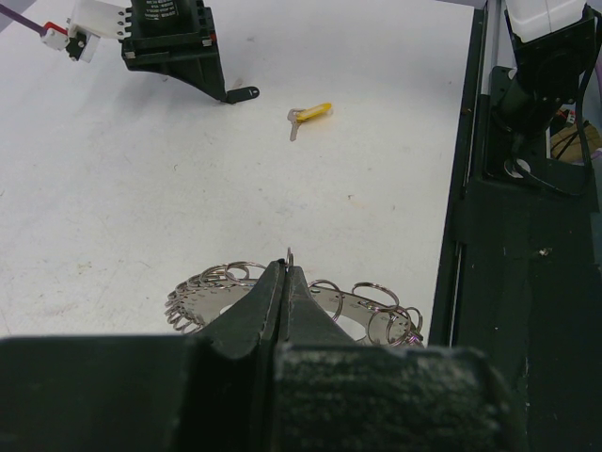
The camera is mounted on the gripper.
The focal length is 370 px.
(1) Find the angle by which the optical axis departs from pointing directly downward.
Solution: 29°.
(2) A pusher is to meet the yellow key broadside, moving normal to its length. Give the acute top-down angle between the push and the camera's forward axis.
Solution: 23°.
